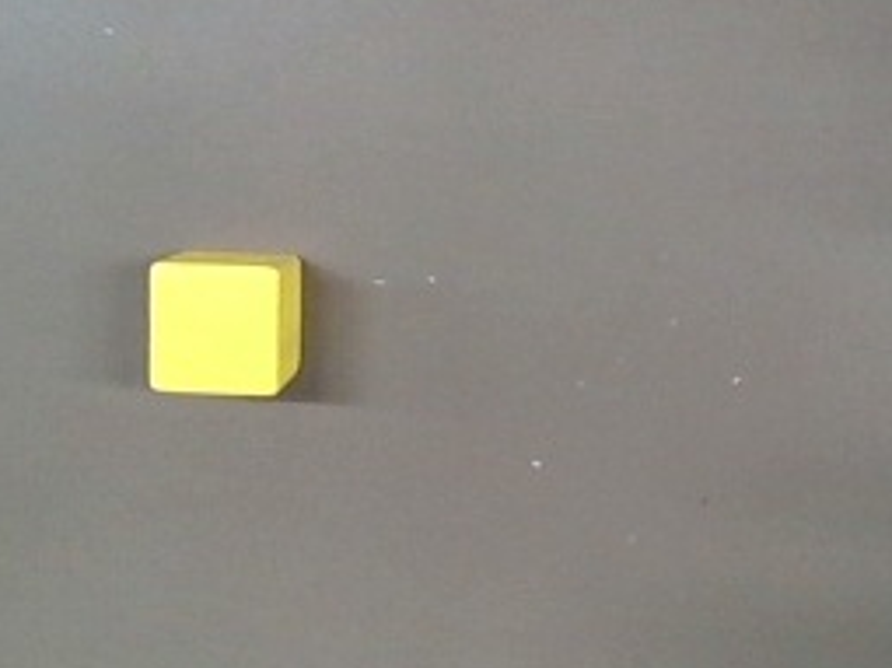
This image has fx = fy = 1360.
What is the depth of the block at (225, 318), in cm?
50.4
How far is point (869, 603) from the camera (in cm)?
56.1
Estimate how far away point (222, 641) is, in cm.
57.3
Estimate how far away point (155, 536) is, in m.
0.569
